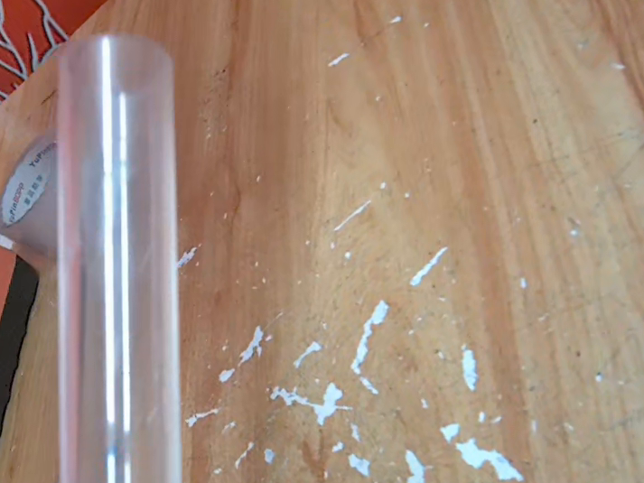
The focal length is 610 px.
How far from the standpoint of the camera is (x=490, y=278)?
26.4 cm

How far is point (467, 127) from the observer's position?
305mm

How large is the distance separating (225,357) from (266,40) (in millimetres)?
216

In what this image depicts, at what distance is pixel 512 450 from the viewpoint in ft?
0.743

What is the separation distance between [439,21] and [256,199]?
0.119 meters

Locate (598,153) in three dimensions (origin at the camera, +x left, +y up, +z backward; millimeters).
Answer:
(-93, 27, -268)

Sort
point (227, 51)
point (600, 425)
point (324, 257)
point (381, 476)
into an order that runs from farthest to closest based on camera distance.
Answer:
point (227, 51)
point (324, 257)
point (381, 476)
point (600, 425)

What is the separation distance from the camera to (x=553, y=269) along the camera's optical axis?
0.253 m

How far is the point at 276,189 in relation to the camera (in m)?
0.355

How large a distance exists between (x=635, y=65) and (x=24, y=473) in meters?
0.371

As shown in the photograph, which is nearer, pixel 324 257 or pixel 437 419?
pixel 437 419

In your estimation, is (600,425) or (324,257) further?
(324,257)

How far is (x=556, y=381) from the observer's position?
23.2 cm

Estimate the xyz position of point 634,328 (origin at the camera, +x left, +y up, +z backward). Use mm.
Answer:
(-94, -28, -230)

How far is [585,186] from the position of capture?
0.866 feet

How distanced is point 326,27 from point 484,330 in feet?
0.717

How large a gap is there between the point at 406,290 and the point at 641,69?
108mm

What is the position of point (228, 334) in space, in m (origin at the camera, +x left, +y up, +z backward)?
(0.050, -0.046, -0.321)

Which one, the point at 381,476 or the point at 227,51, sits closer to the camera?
the point at 381,476

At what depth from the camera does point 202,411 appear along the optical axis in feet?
0.996

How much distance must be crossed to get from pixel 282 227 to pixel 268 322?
53 millimetres

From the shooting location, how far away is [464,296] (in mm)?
265

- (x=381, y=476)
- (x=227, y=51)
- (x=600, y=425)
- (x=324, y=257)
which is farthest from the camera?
(x=227, y=51)
